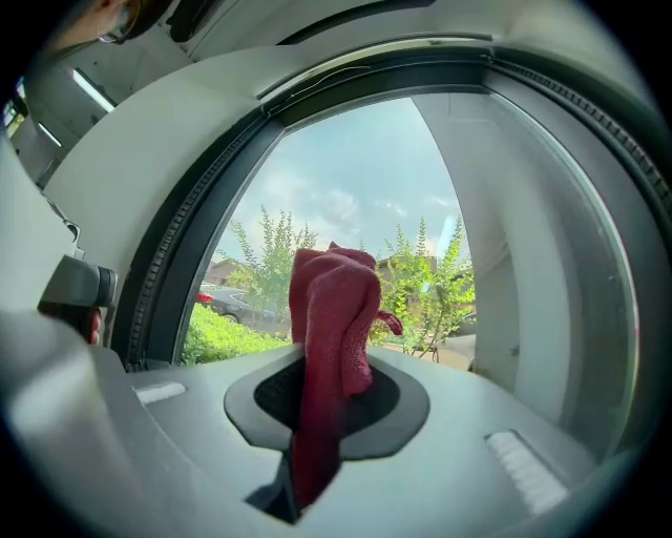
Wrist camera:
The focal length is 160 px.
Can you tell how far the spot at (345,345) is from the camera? 7.9 centimeters.
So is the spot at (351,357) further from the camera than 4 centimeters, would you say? Yes.
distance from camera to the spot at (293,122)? 43.2 centimeters.
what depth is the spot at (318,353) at 7.9 centimeters.
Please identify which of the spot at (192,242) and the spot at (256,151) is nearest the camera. The spot at (192,242).
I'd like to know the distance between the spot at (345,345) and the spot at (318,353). 1.6 centimeters.
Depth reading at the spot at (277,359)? 7.2 centimeters.
